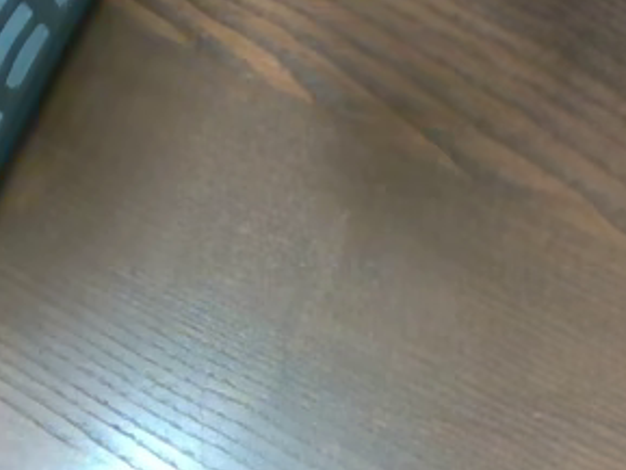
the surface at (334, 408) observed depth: 31 cm
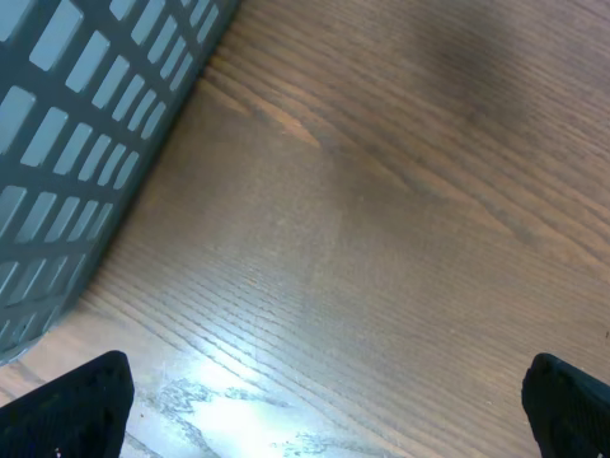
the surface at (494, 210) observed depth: 31 cm
